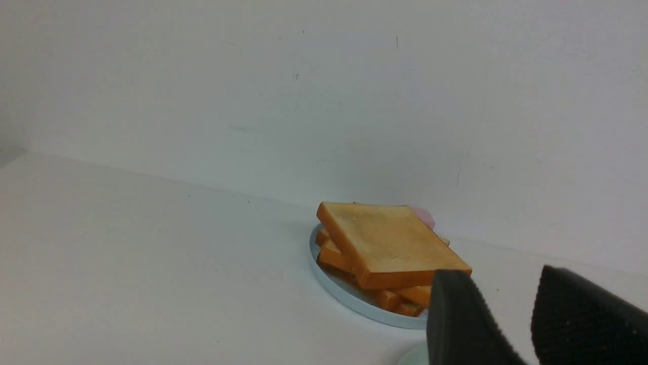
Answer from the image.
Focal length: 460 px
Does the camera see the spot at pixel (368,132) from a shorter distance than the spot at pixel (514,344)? no
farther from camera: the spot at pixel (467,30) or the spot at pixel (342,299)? spot at pixel (467,30)
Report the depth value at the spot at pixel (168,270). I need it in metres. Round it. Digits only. 0.42
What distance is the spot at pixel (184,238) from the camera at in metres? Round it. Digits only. 0.47
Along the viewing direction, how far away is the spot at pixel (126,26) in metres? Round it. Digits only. 0.49
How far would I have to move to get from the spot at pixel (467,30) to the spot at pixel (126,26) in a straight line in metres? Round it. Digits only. 0.37
